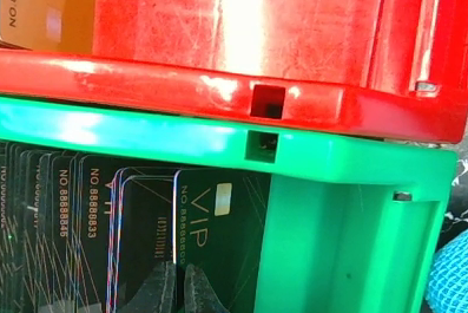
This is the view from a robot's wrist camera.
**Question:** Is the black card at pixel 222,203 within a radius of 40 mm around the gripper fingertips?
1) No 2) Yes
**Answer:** 2

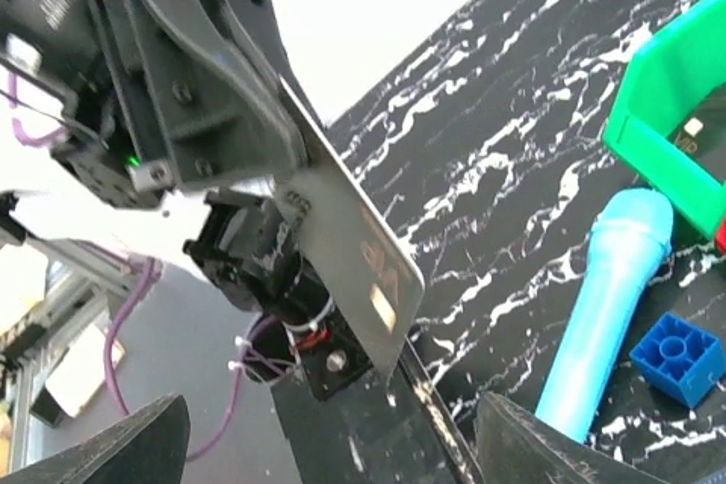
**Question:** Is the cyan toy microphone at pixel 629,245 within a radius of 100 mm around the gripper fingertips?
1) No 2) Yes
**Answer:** 1

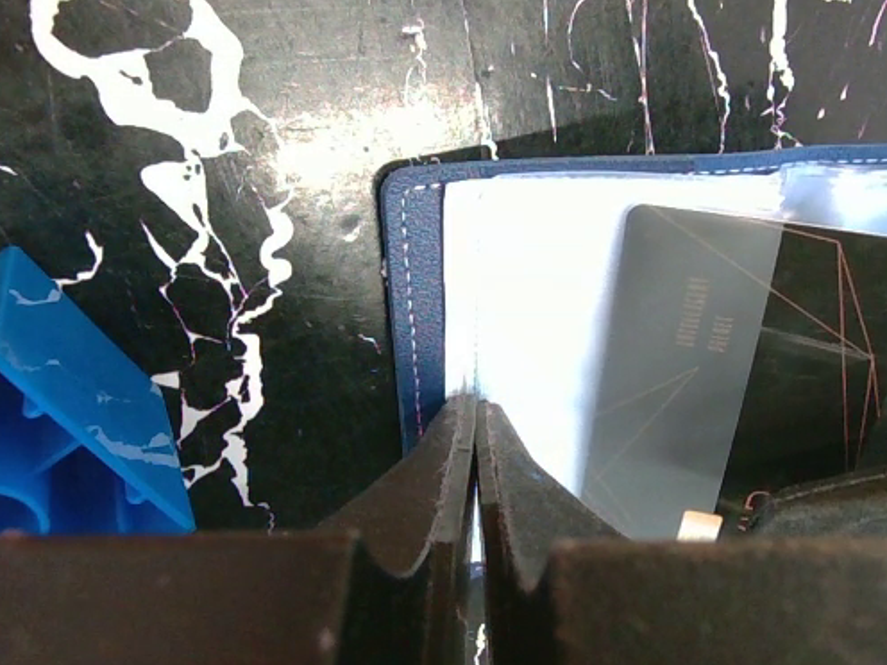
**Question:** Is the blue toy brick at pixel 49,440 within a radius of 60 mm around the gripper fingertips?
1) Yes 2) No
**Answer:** 2

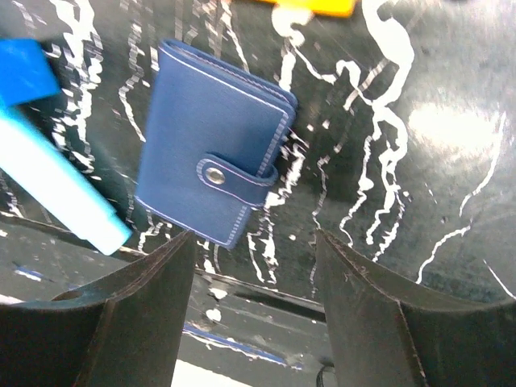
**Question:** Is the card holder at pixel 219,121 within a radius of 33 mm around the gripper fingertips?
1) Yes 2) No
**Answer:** 2

